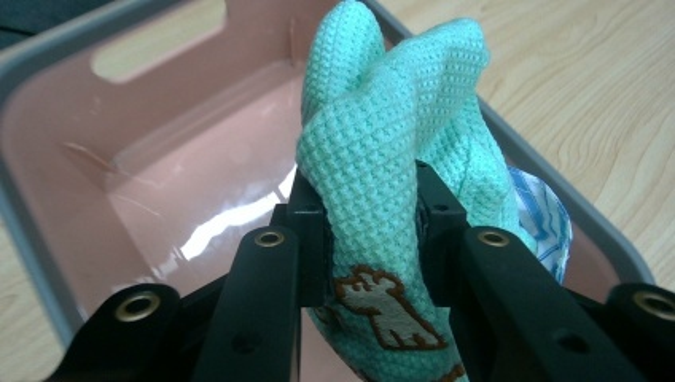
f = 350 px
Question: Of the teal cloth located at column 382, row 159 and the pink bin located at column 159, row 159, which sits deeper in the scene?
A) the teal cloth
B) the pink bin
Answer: B) the pink bin

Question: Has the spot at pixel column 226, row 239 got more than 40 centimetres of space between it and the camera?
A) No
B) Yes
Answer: A) No

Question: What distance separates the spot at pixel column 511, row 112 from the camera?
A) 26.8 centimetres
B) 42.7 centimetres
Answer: A) 26.8 centimetres

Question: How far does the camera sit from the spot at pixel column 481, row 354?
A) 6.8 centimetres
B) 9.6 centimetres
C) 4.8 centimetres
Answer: A) 6.8 centimetres

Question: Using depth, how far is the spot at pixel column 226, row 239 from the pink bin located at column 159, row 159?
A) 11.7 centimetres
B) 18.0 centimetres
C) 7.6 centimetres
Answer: C) 7.6 centimetres

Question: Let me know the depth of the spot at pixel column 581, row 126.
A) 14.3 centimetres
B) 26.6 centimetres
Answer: B) 26.6 centimetres

